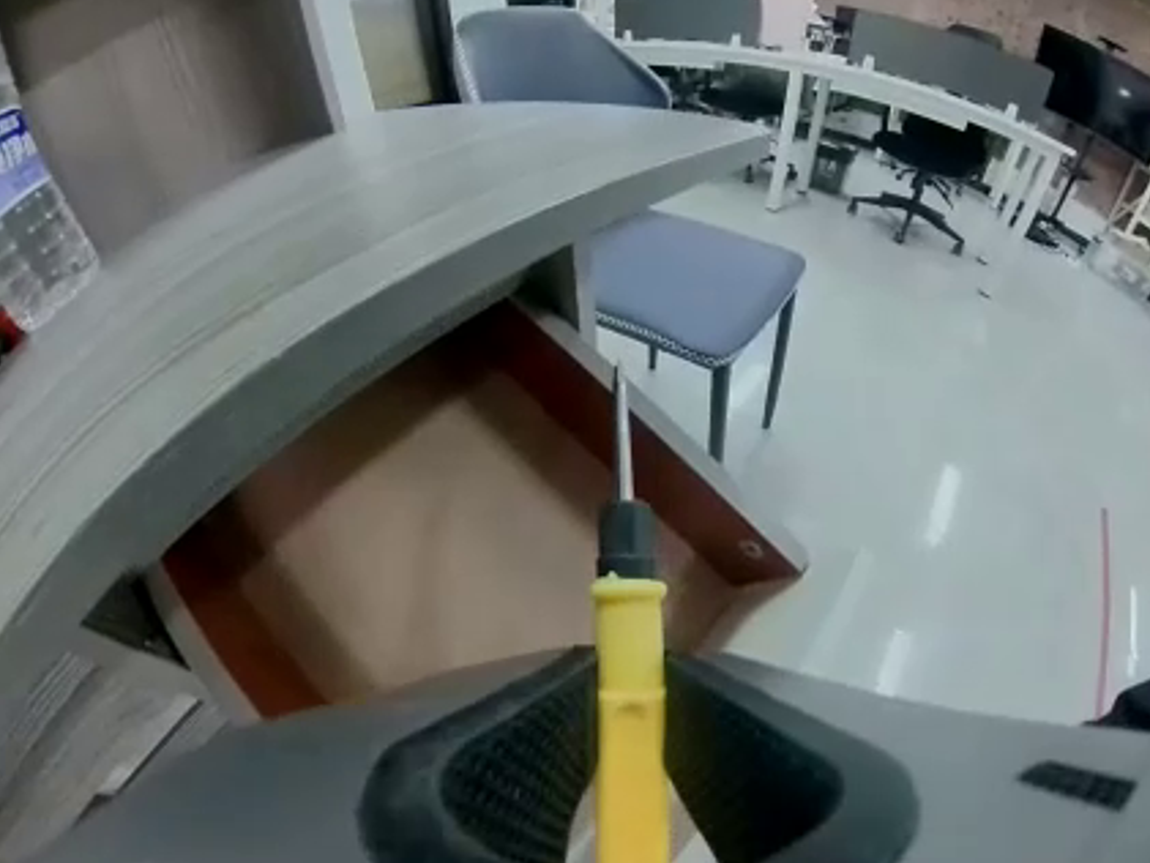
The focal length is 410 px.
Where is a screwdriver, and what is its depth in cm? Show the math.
Pixel: (624, 618)
Edges: (597, 653), (666, 652)
Apparent size = √((666 - 597)² + (653 - 652)²) = 69 px
Real size ≈ 1.8 cm
Depth = focal length × real size / apparent size = 410 × 1.8 / 69 = 10.7 cm
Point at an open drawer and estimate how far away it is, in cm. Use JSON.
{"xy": [386, 561], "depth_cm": 17.7}
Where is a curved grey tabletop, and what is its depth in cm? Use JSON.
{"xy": [299, 269], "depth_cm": 7.6}
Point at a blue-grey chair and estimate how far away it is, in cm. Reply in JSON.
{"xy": [678, 279], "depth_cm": 63.4}
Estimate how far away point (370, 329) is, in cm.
6.8
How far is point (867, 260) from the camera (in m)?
1.60
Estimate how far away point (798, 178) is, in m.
2.09
